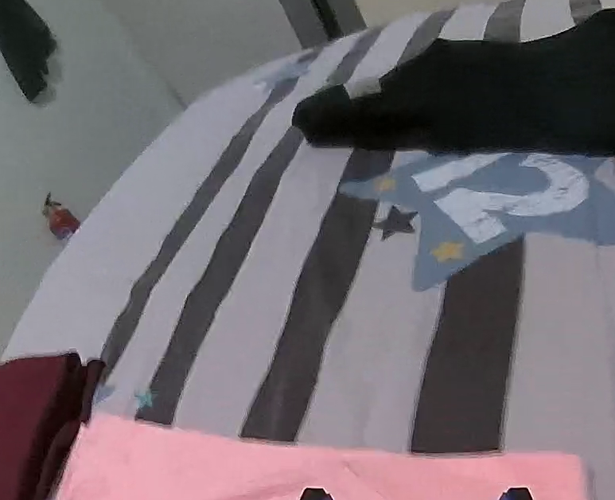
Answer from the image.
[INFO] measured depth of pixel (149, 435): 26.1 cm
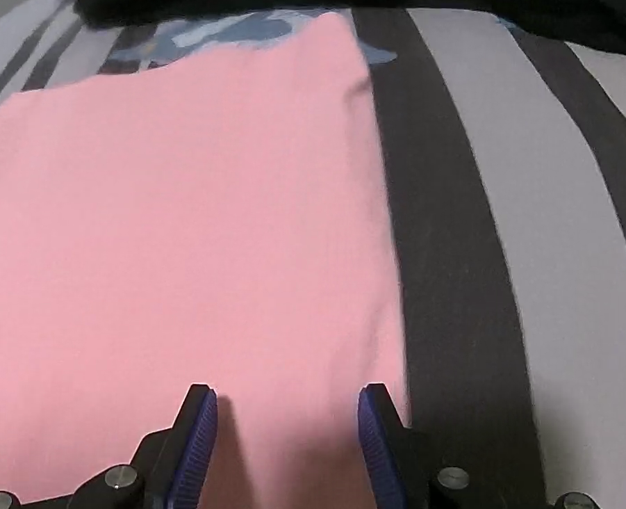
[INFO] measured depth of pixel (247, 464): 11.6 cm
